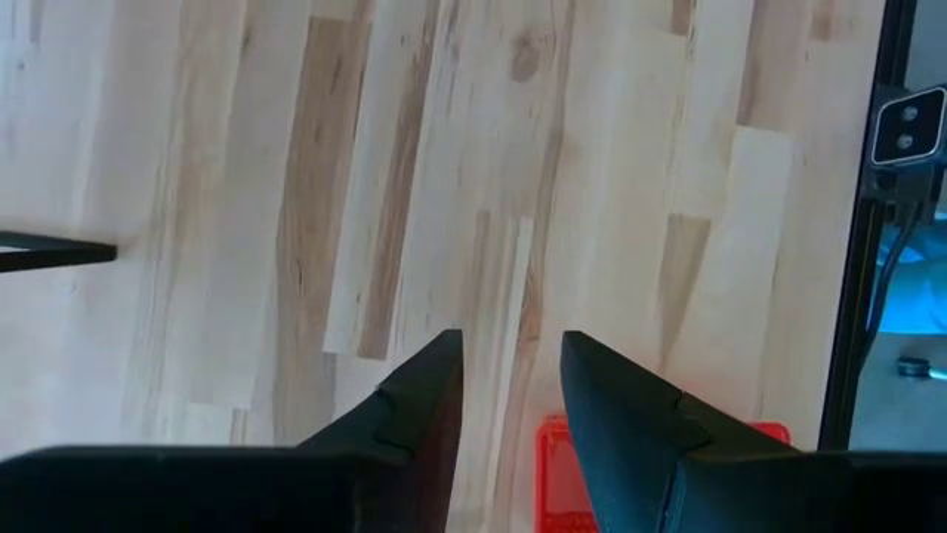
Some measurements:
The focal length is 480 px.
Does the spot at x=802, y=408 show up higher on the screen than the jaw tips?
No
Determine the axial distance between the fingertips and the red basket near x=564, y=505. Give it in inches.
6 in
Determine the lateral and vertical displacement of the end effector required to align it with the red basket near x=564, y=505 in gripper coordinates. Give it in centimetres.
Right: 5 cm, down: 22 cm
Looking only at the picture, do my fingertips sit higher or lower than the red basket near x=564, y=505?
Higher
